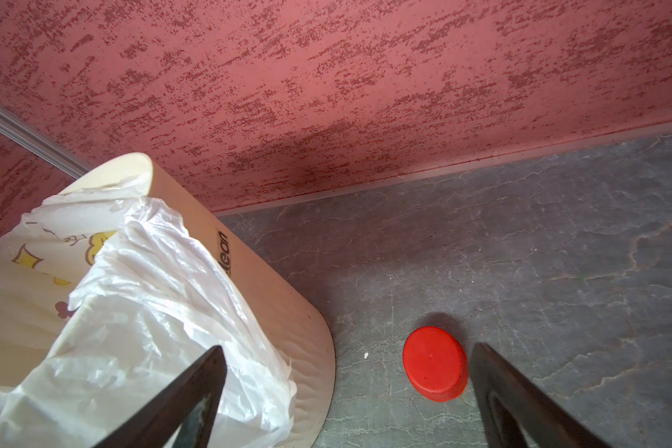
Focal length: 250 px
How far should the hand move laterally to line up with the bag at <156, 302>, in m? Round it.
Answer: 0.09 m to the left
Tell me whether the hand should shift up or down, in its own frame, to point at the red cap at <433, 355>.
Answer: down
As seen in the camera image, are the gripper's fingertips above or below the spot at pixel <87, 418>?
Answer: above
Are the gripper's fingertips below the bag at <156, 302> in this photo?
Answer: yes
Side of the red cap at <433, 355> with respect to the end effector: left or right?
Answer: right
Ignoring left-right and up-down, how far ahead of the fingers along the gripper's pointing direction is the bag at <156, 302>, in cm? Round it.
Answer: 2 cm
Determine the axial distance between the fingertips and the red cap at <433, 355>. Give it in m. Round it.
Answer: 0.13 m
